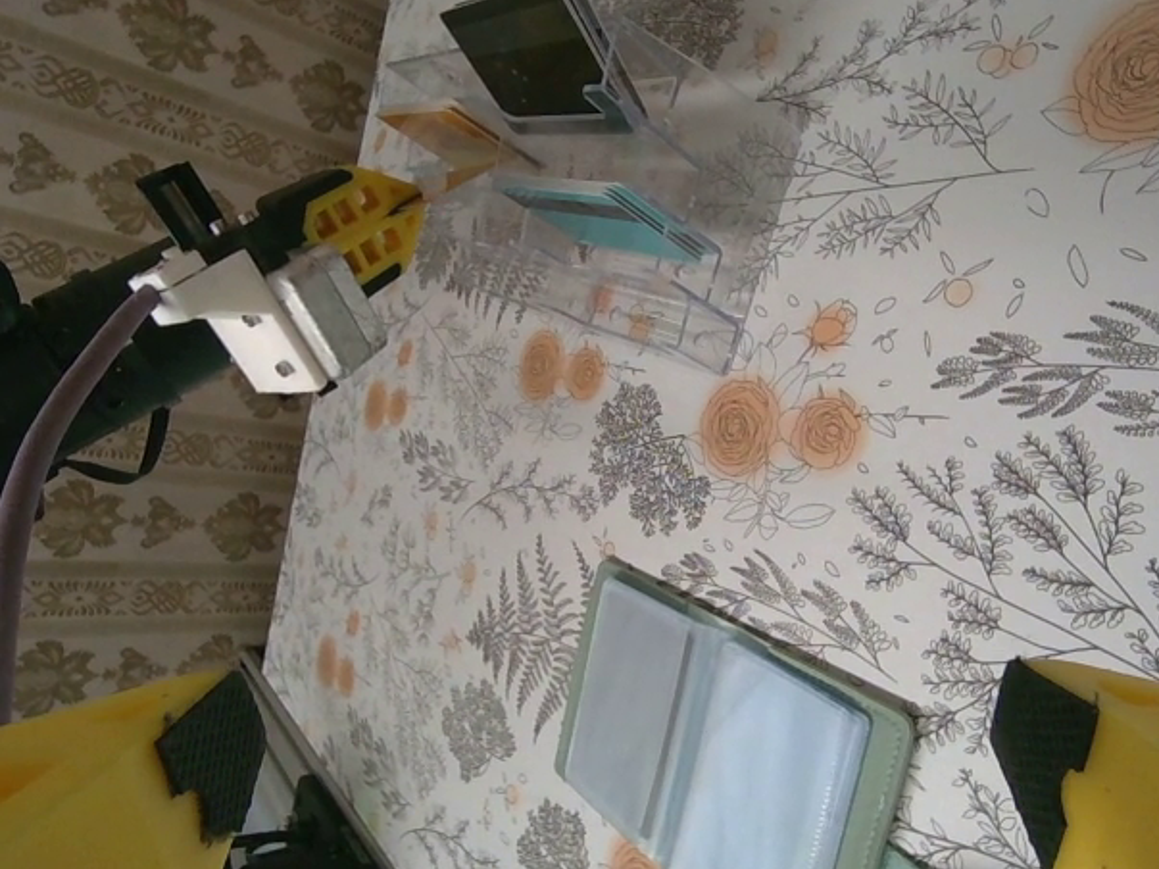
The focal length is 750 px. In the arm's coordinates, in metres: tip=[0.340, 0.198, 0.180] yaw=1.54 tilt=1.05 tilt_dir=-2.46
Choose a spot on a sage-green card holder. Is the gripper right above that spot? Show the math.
Sage-green card holder: pixel (737, 760)
Where the gripper would land: (1090, 653)
Offset right in the image ≈ -0.120 m
Offset up in the image ≈ -0.038 m
Image right, in the arm's axes = (cos(yaw), sin(yaw)) = (cos(1.54), sin(1.54)) = (0.031, 1.000)
Image up, in the arm's axes = (-sin(yaw), cos(yaw)) = (-1.000, 0.031)
Move = offset right · image right + offset up · image up = -0.120 · (0.031, 1.000) + (-0.038) · (-1.000, 0.031) = (0.034, -0.121) m
New position = tip + move = (0.340, 0.198) + (0.034, -0.121) = (0.374, 0.077) m
Distance to move = √(0.034² + (-0.121)²) = 0.126 m
Lined up (within 0.02 m)? 0.126 ≥ 0.02, so no
